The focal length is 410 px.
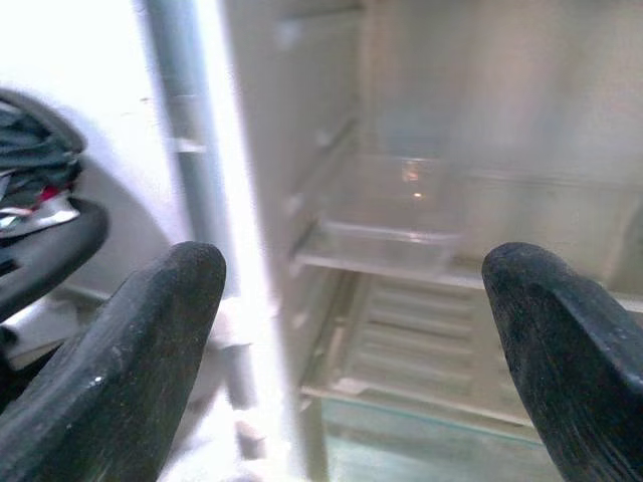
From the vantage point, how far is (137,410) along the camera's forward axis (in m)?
0.062

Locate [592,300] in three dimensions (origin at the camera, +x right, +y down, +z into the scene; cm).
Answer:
(4.6, 1.1, 6.7)

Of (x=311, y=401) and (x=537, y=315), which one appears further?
(x=311, y=401)

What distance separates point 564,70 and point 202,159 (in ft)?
1.353

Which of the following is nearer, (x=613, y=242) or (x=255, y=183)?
(x=255, y=183)

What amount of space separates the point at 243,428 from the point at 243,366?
0.077m

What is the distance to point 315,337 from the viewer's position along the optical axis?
469 millimetres

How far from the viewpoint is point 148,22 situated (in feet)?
0.635

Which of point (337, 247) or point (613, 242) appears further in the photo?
point (613, 242)

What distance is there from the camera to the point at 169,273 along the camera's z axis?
0.075 m

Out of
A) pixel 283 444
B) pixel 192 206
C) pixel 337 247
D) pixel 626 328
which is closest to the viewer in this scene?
pixel 626 328

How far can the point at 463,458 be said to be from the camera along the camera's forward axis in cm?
44.1

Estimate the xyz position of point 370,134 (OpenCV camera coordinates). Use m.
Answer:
(0.066, -0.133, 0.531)

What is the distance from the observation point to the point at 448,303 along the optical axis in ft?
1.644

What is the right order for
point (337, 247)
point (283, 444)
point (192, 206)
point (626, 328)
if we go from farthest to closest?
1. point (283, 444)
2. point (337, 247)
3. point (192, 206)
4. point (626, 328)

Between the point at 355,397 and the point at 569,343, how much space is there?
0.397 meters

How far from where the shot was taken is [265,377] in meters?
0.350

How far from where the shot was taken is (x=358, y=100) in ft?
1.649

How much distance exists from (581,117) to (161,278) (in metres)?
0.519

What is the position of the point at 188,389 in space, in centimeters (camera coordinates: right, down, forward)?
(-2.6, 3.1, 8.1)

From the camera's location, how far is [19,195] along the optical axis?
0.739m

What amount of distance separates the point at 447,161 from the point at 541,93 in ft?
0.414

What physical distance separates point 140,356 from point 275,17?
0.261 m
